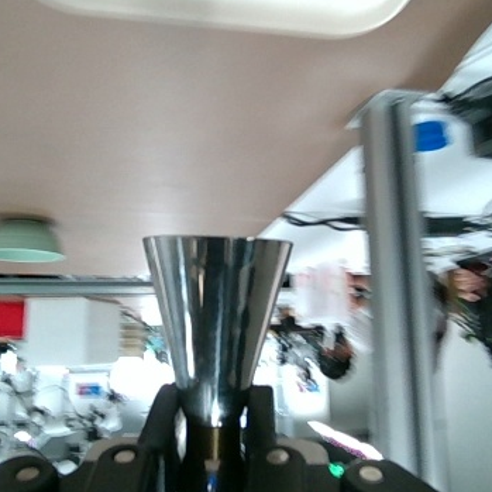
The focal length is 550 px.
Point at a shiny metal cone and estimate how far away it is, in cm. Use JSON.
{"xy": [217, 286], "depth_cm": 13.1}
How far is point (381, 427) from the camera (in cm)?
42.3
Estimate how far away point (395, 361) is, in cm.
43.0
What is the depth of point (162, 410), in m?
0.142
